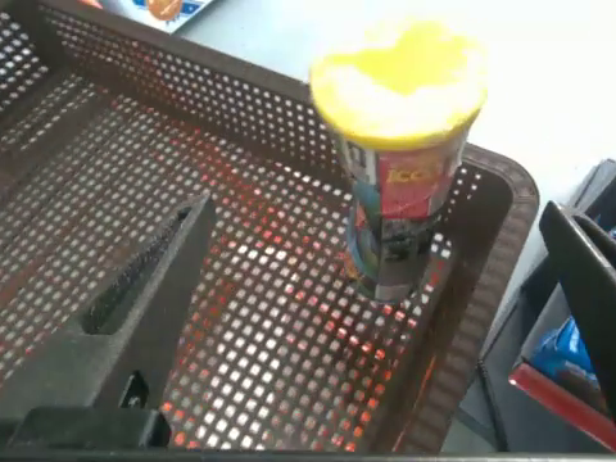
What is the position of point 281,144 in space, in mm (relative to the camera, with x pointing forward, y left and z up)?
(369, 22, 75)

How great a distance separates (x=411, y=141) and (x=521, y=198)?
157mm

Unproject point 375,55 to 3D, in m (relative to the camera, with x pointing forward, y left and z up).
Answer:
(0.153, -0.025, 0.064)

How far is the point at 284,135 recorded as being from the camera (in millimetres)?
358

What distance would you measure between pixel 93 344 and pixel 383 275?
19.1cm

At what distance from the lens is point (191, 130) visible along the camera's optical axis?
41.7 centimetres

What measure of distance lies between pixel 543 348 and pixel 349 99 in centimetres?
47.7

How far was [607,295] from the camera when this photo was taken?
0.288 ft

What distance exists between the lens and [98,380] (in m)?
0.07

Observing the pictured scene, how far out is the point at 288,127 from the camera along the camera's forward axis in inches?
13.72

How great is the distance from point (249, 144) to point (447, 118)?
27.5 cm

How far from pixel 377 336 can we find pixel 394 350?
0.02m

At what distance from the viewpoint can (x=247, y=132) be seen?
381 mm

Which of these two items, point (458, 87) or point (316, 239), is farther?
point (316, 239)

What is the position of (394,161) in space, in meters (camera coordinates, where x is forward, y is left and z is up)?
(0.151, -0.032, 0.025)

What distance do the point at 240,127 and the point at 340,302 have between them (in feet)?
0.58

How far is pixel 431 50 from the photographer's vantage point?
0.489ft

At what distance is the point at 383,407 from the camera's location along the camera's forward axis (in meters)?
0.29

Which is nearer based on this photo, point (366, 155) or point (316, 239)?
point (366, 155)

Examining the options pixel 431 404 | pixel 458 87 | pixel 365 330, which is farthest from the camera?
pixel 365 330

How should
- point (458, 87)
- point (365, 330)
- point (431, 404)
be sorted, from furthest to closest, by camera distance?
point (365, 330)
point (431, 404)
point (458, 87)

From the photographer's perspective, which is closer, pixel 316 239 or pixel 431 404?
pixel 431 404

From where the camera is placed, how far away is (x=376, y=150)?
14.7 centimetres
